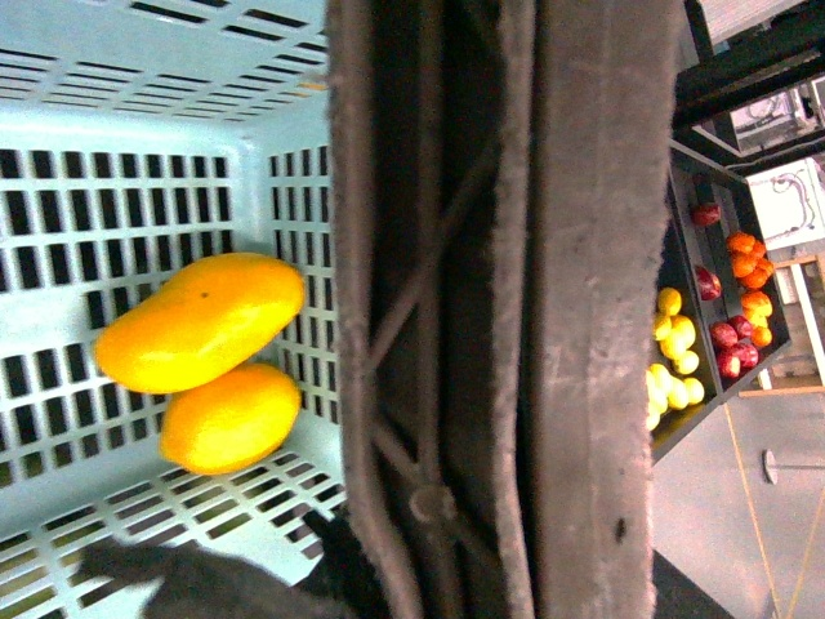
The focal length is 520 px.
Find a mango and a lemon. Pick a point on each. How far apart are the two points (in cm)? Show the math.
Mango: at (200, 324), depth: about 26.3 cm
Lemon: at (233, 415), depth: about 28.9 cm
Difference across the image: about 5.3 cm
Depth difference = 28.9 - 26.3 = 2.6 cm
Straight-line distance = sqrt(difference across the image^2 + depth difference^2) = sqrt(5.3^2 + 2.6^2) = 5.9 cm
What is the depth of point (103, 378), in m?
0.285
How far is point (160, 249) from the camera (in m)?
0.293
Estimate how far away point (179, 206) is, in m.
0.300
